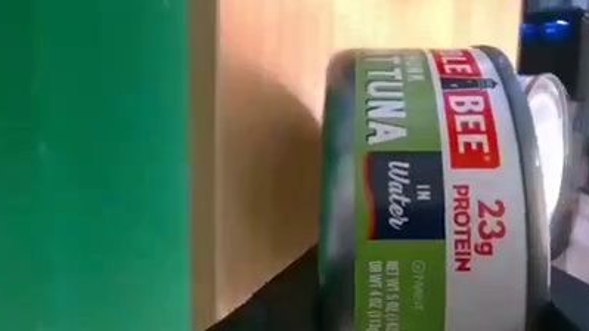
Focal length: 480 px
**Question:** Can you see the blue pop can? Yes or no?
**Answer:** No

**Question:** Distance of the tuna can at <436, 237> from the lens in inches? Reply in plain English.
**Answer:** 2.7 inches, roughly.

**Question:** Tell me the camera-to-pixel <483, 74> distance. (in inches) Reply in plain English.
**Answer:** Depth: 3.2 inches.

